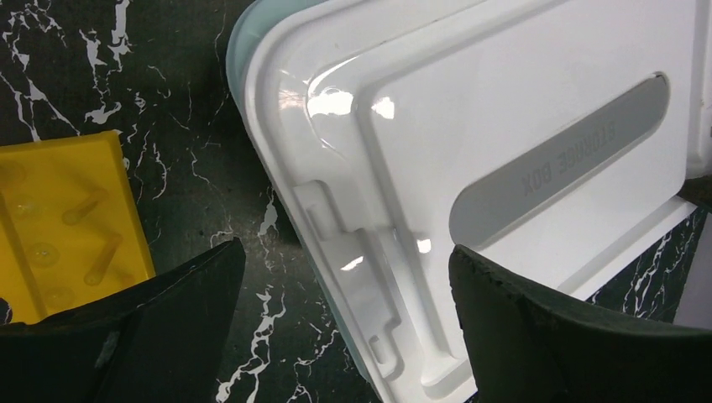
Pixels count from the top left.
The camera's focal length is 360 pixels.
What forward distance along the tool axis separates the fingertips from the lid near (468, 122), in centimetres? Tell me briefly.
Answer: 5.1 centimeters.
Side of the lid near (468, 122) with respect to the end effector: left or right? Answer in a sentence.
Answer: I'd say right.
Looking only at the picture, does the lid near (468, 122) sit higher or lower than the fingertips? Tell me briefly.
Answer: In the picture, the lid near (468, 122) appears higher than the fingertips.
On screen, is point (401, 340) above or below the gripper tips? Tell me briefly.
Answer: In the picture, point (401, 340) is below the gripper tips.
